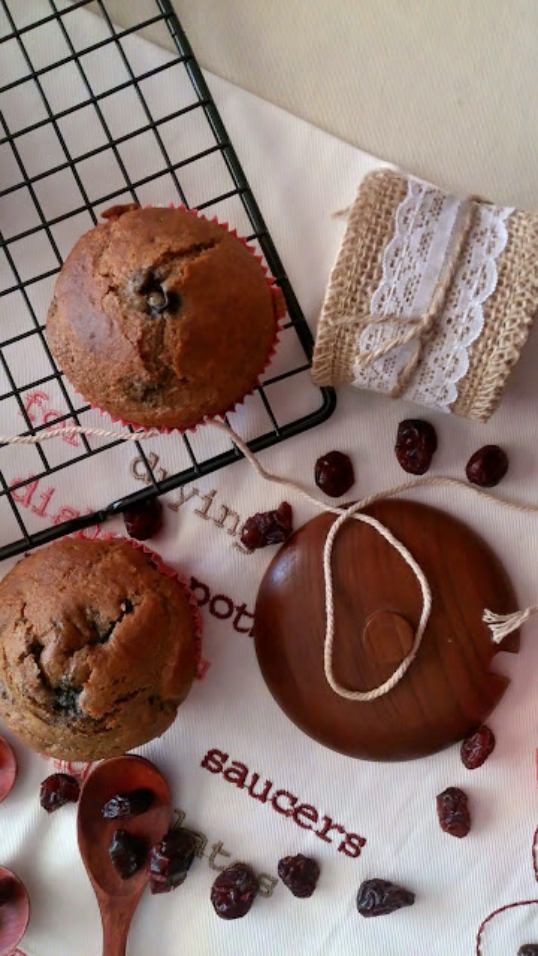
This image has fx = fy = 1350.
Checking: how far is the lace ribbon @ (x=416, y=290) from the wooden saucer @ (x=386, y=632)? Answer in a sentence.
It comes to 4.3 inches.
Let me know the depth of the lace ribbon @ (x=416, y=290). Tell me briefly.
Close to 15.6 inches.
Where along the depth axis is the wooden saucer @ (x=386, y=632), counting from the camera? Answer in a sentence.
It's about 16.8 inches away.
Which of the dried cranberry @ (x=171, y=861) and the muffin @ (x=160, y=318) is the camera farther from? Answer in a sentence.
The dried cranberry is further away.
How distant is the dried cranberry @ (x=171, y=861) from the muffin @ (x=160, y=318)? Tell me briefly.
Straight line: 7.1 inches.
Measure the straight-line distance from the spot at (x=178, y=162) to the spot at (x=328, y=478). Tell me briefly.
Looks like 4.5 inches.
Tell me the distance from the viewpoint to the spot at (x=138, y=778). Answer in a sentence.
The spot at (x=138, y=778) sits about 17.6 inches away.
